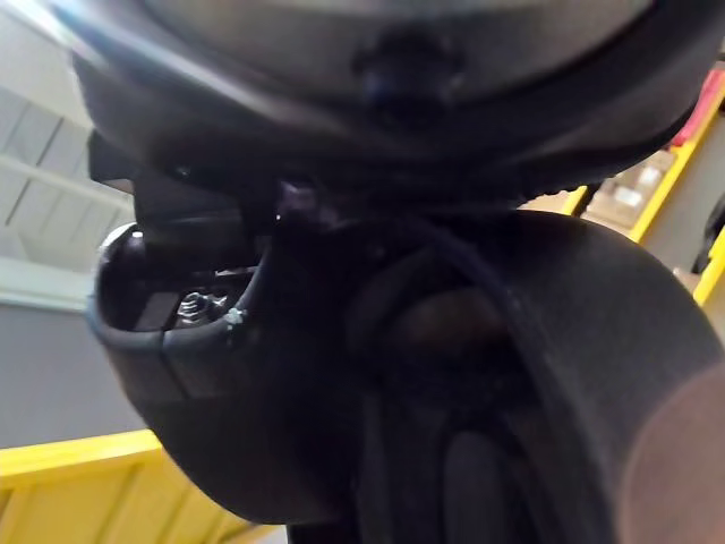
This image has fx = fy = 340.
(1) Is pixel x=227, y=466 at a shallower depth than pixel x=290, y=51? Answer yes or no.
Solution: No
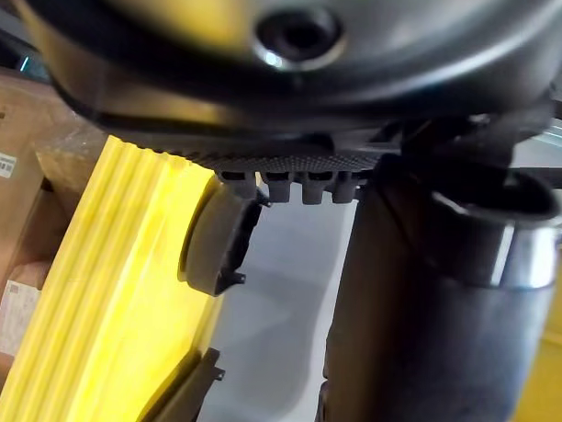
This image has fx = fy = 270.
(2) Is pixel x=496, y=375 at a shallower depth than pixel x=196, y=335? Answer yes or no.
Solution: Yes
